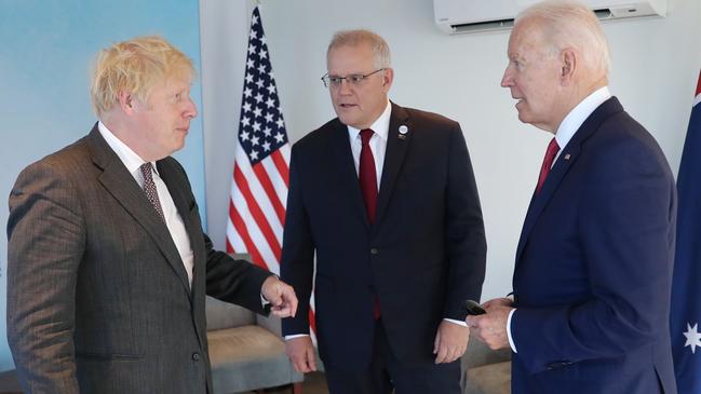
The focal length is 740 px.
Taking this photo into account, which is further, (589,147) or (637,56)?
(637,56)

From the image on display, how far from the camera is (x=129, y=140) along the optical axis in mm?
1853

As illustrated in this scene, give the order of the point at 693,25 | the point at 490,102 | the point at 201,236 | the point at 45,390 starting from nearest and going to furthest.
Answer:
the point at 45,390
the point at 201,236
the point at 693,25
the point at 490,102

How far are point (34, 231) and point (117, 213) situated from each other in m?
0.20

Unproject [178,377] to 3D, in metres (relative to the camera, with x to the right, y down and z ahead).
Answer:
(-0.43, 0.45, 1.87)

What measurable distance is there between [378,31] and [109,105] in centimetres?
294

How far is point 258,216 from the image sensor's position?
4.75m

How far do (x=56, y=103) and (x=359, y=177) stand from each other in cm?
254

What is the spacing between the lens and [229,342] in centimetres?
426

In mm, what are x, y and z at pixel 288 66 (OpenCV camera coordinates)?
(-412, -875, 4984)

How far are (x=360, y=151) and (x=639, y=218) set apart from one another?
1.18 meters

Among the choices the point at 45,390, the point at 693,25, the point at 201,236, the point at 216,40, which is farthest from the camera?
the point at 216,40

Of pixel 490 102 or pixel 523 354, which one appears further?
pixel 490 102

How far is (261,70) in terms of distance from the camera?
4.70 m

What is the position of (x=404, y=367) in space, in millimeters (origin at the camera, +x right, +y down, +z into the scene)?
(175, 552, 2410)

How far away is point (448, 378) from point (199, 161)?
2.87 metres

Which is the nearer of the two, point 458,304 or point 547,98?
point 547,98

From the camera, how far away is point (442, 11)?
4.07 metres

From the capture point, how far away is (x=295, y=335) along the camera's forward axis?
2.60 metres

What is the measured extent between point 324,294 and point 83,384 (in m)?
0.94

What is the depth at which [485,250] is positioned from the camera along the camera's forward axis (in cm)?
252

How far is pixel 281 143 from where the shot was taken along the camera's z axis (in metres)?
4.71

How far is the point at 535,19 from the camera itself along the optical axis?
1.73 metres
